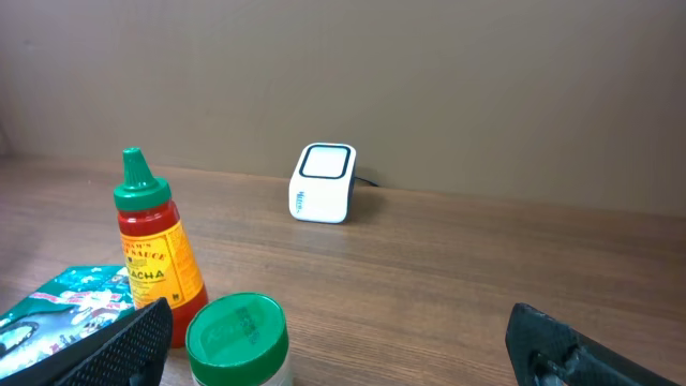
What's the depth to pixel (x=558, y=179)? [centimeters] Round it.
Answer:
56 centimeters
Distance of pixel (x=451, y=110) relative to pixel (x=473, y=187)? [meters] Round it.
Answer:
0.14 meters
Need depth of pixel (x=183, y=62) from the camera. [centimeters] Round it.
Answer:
65 centimeters
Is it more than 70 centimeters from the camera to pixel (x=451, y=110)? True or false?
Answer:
False
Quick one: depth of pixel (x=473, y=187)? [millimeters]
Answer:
601 millimeters
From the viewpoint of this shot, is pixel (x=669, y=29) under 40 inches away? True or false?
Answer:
True
